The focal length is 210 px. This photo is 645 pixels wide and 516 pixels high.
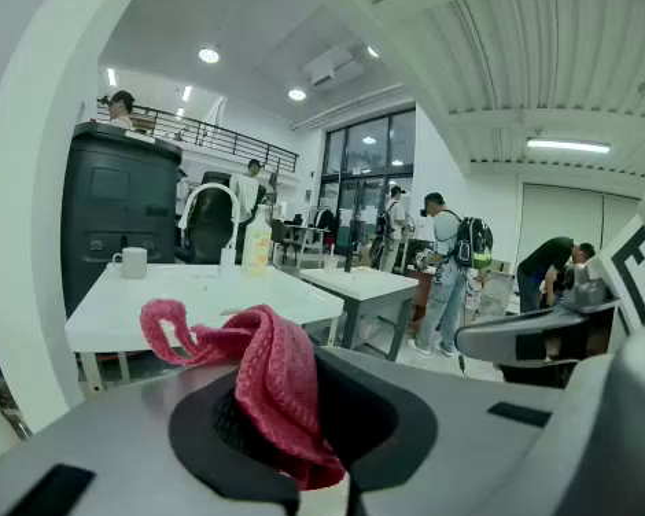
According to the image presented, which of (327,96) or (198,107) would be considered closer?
(198,107)

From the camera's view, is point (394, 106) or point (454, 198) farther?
point (394, 106)

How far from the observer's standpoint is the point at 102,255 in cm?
56.7

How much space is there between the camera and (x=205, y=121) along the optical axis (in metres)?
4.841

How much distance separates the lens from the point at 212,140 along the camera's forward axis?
509.4 centimetres

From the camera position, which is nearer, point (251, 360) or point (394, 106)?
point (251, 360)

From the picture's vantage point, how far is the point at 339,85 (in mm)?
5354

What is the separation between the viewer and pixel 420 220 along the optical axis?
4728mm

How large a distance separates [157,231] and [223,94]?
6.514m

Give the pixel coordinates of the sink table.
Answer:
[198,295]

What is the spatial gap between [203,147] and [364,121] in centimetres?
505.3

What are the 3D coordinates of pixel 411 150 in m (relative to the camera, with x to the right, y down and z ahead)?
(2.474, -2.894, 5.133)

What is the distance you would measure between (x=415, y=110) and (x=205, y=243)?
642.8cm

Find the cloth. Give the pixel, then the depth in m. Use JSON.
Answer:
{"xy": [272, 380], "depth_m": 0.074}

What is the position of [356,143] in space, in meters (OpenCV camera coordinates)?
(1.164, -3.710, 6.234)

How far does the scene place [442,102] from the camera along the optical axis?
212.8 cm

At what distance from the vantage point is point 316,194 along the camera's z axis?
280.06 inches

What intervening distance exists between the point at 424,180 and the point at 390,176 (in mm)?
1148

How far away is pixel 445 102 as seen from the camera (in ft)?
7.071
